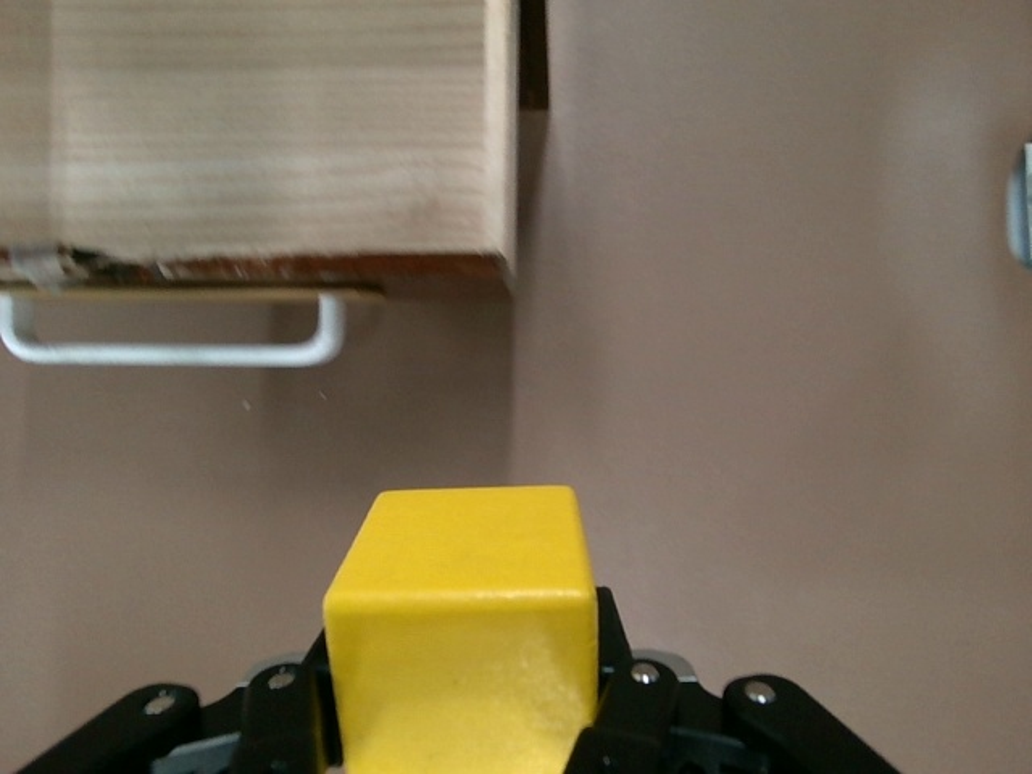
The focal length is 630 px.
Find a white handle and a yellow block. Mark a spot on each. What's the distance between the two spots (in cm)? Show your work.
White handle: pixel (20, 337), depth ≈ 29.5 cm
Yellow block: pixel (460, 608), depth ≈ 11.4 cm
Gap across the image ≈ 23.7 cm
Depth gap = 29.5 − 11.4 = 18.1 cm
Distance = √(gap across the image² + depth gap²) = √(23.7² + 18.1²) = 29.8 cm
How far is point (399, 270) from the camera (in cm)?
28.9
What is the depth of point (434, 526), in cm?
14.4
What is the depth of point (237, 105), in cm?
32.2
